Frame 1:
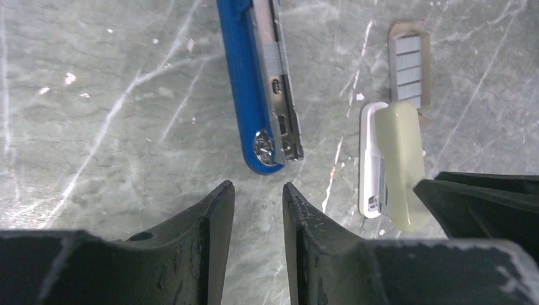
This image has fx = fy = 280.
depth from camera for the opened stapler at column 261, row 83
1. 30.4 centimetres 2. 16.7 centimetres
2. 16.7 centimetres
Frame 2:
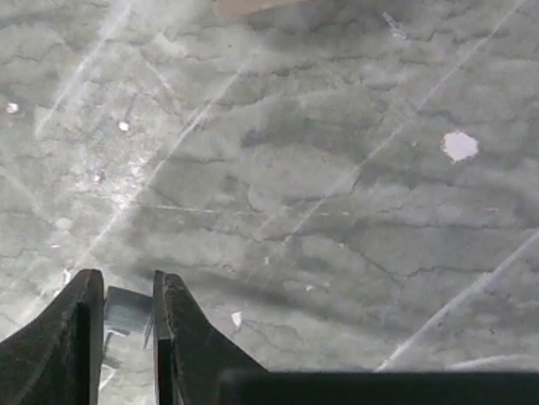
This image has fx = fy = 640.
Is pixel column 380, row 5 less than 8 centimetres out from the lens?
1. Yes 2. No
2. No
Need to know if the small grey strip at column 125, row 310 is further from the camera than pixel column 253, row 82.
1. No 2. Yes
2. Yes
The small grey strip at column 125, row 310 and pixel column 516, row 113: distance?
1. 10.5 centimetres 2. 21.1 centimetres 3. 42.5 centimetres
1. 10.5 centimetres
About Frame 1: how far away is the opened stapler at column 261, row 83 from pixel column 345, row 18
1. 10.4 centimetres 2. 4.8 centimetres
1. 10.4 centimetres
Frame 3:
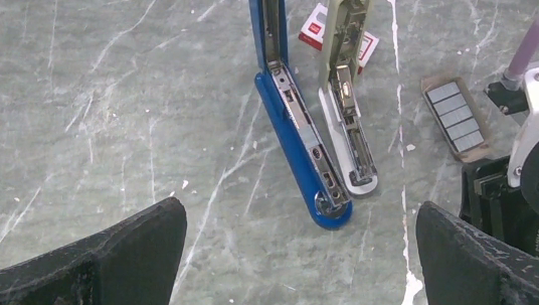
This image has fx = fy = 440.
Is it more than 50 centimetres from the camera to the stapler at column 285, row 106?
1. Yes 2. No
2. No
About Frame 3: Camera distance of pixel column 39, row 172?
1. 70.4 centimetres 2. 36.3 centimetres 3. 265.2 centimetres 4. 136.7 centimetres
2. 36.3 centimetres
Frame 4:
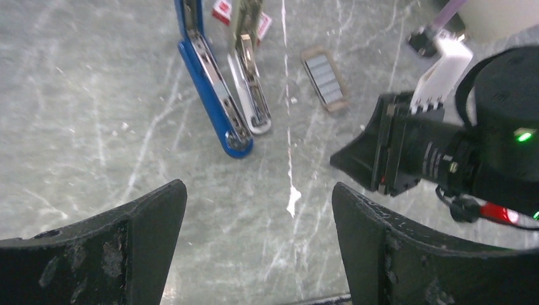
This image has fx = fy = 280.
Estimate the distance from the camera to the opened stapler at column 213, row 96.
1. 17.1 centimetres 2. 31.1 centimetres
2. 31.1 centimetres
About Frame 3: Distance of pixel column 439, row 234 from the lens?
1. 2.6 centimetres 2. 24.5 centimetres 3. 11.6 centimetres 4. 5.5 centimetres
3. 11.6 centimetres
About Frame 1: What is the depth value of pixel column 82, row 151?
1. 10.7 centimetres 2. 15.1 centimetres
2. 15.1 centimetres
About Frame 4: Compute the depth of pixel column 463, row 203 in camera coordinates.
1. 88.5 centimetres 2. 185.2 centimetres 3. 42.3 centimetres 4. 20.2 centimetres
3. 42.3 centimetres
